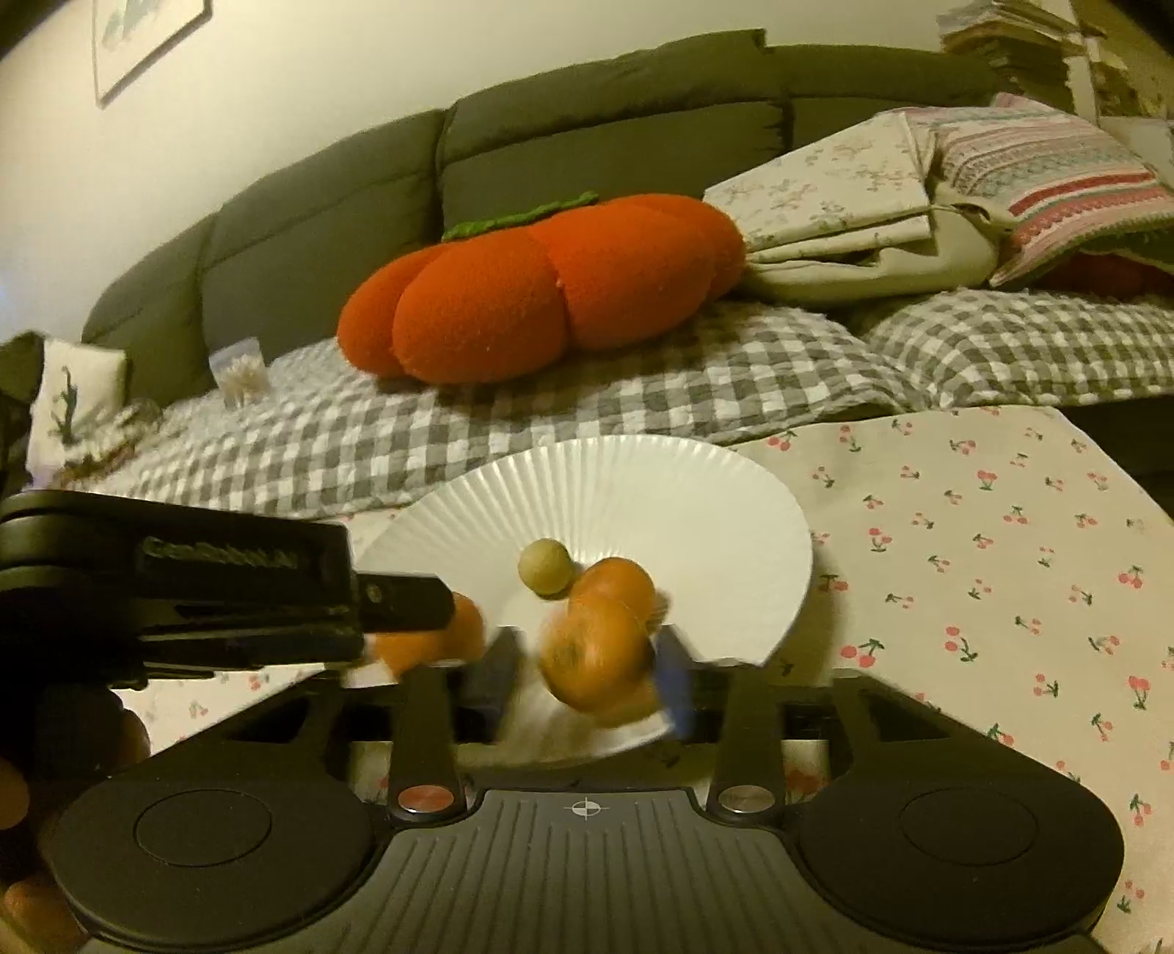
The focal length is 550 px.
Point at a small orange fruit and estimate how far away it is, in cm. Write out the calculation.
Location: (617, 577)
Endpoints: (582, 575), (656, 599)
Apparent size = √((656 − 582)² + (599 − 575)²) = 78 px
Actual size ≈ 3.2 cm
Depth = focal length × actual size ÷ apparent size = 550 × 3.2 ÷ 78 = 22.6 cm
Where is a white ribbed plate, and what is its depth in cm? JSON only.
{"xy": [719, 534], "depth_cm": 24.4}
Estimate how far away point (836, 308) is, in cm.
48.1
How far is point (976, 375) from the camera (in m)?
0.303
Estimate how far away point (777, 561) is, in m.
0.203
